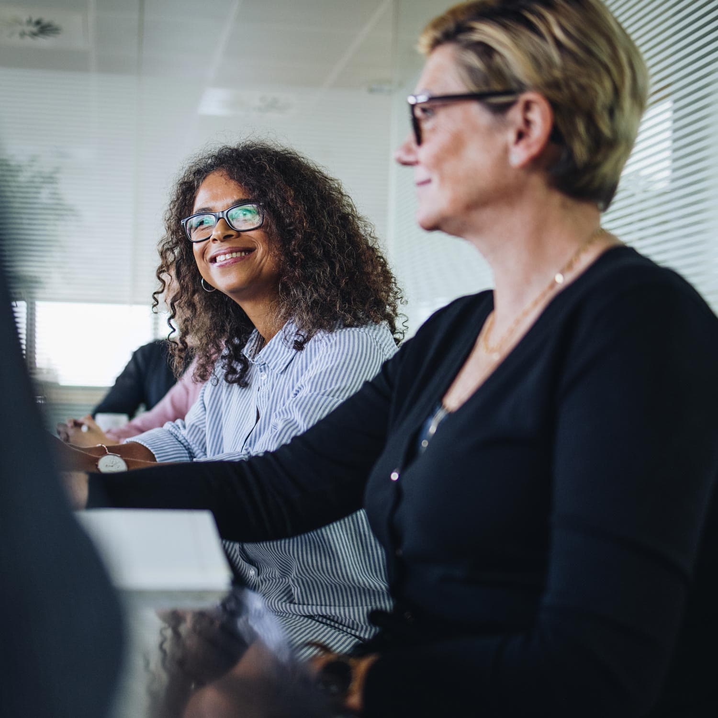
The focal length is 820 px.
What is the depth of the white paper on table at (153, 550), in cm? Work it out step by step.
Edge pixels: (77, 514), (228, 588)
Real span ~ 16.6 cm
Span in the image = sqrt((228 - 77)**2 + (588 - 514)**2) = 168 px
Distance = focal length * real span / span in the image = 820 * 16.6 / 168 = 81.0 cm
